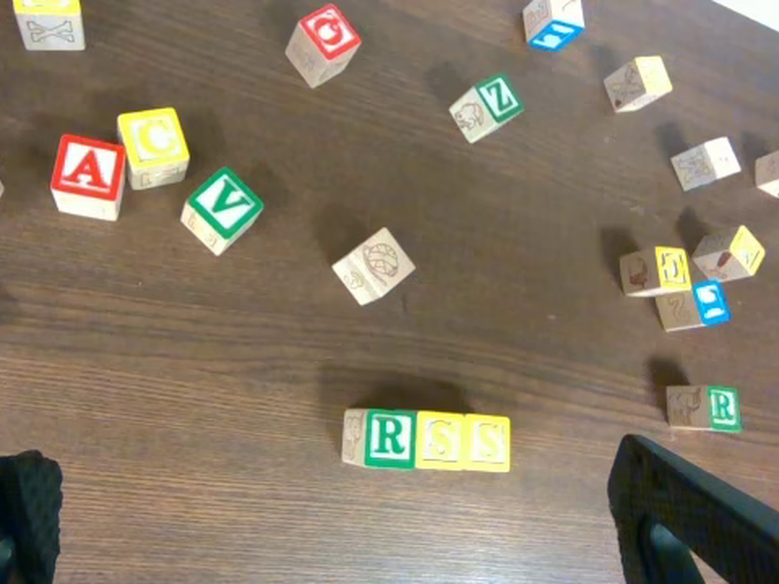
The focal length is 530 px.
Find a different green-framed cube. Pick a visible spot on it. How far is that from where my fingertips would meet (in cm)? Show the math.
Where the fingertips would meet: at (314, 479), depth ≈ 9.5 cm
Different green-framed cube: at (223, 205), depth ≈ 27.4 cm
Ahead = object depth - fingertip depth = 27.4 - 9.5 = 17.9 cm
Right of the fingertips ≈ -4.9 cm
Down from the fingertips ≈ -7.9 cm
Total distance = sqrt(ahead^2 + right^2 + down^2) = sqrt(17.9^2 + (-4.9)^2 + (-7.9)^2) = 20.2 cm
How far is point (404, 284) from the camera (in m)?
0.34
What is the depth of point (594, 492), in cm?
35.3
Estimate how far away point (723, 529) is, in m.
0.07
